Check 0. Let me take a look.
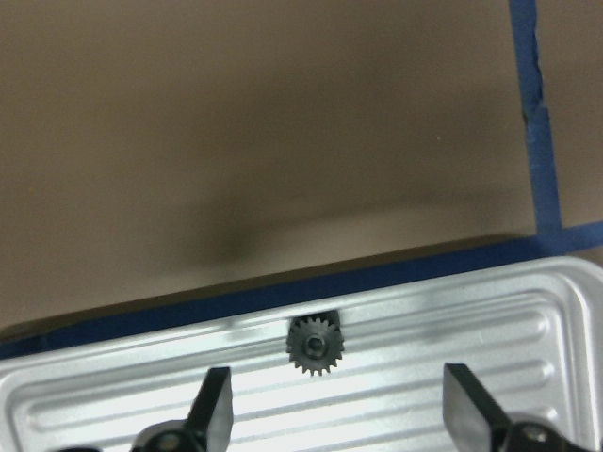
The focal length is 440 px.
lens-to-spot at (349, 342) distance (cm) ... 17.2
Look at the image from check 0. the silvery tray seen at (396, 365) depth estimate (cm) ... 17.4
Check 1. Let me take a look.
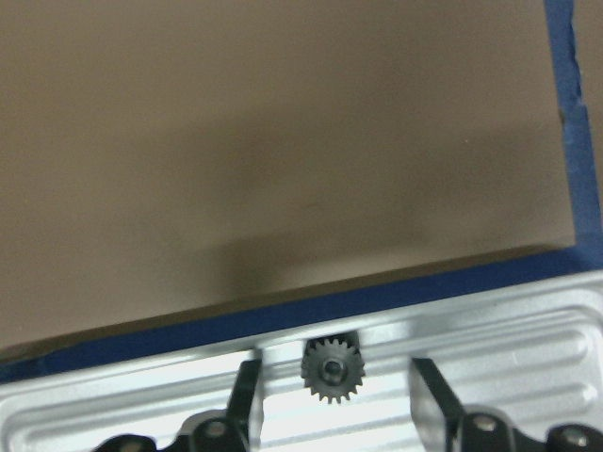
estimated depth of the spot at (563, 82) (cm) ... 14.9
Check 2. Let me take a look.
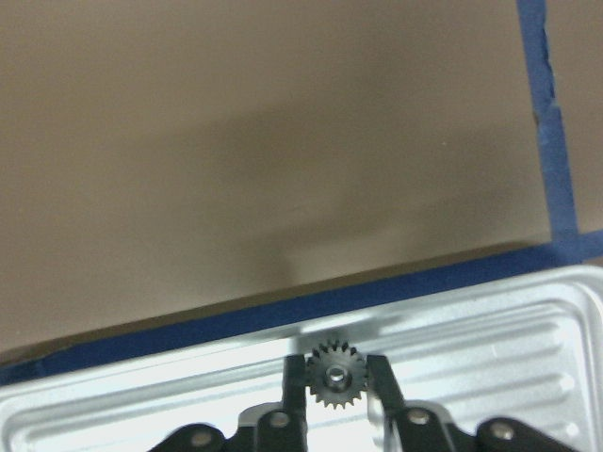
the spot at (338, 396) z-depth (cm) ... 14.4
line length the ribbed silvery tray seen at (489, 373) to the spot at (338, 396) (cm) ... 6.2
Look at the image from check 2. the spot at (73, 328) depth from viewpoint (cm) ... 16.4
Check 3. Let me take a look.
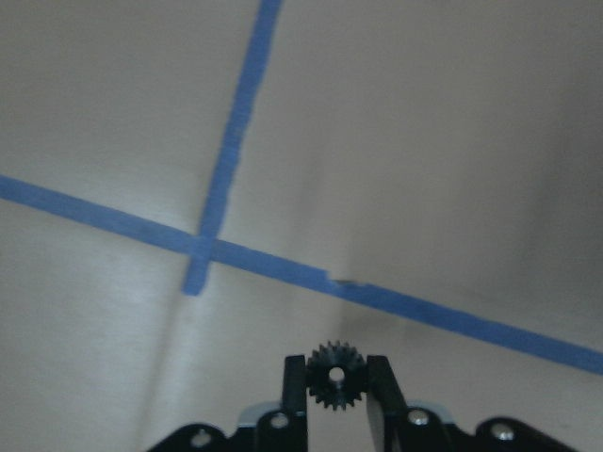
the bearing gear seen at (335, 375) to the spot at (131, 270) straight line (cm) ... 10.5
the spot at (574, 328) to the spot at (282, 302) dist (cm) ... 12.8
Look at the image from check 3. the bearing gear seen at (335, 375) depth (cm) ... 14.2
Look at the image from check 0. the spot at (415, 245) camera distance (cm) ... 16.9
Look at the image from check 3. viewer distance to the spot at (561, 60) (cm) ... 18.6
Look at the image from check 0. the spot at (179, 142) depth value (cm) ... 16.4
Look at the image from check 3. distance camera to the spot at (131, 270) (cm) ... 19.3
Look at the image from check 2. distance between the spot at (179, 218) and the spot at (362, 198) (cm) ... 6.7
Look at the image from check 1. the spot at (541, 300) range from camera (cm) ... 15.3
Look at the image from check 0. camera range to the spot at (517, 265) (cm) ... 15.9
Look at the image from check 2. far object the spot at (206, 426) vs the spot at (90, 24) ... spot at (90, 24)
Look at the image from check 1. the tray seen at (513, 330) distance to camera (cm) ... 15.6
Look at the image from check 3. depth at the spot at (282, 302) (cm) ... 19.3
